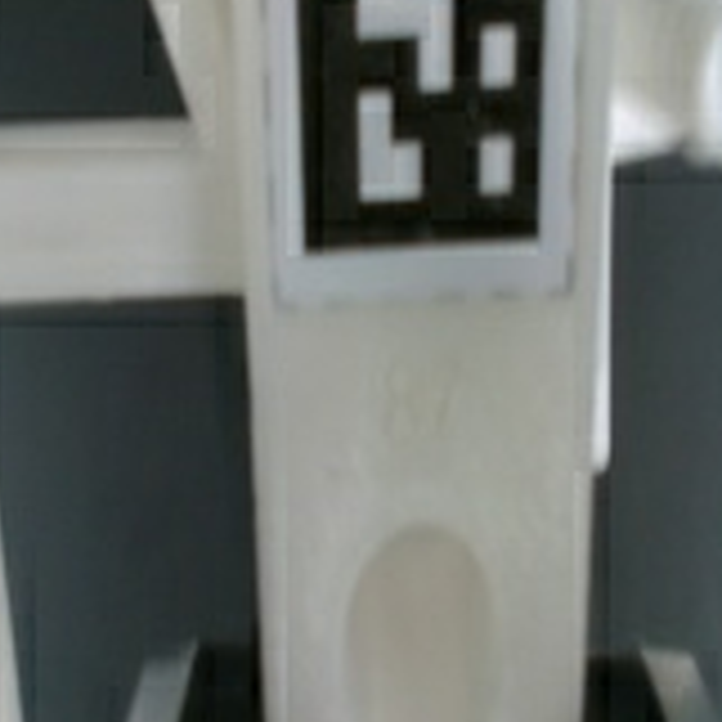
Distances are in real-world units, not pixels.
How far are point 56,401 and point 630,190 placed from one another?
0.614 ft

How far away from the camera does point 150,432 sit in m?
0.232

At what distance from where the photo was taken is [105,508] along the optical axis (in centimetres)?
23.7

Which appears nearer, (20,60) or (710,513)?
(20,60)

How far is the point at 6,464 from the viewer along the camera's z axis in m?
0.231

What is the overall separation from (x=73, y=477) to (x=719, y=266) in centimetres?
21.4

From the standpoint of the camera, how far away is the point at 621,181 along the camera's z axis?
0.223m

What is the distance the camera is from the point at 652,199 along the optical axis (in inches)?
8.86

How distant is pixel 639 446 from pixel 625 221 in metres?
0.045

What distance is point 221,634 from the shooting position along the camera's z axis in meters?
0.248

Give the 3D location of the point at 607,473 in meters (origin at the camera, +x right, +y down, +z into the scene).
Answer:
(0.084, 0.021, 0.242)

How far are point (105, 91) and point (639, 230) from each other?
0.551 feet

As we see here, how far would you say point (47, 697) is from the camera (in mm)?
249

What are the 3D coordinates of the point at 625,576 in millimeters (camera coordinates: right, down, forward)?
(93, 42, 250)

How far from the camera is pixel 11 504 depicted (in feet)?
0.768

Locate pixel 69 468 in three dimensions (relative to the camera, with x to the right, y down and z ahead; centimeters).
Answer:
(-9.5, 2.0, 23.3)

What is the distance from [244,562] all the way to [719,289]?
0.166 metres

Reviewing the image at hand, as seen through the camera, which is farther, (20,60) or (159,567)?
(159,567)

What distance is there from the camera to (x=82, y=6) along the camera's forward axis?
8.15 inches

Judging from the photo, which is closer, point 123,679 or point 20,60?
point 20,60

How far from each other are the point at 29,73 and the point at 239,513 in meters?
0.100
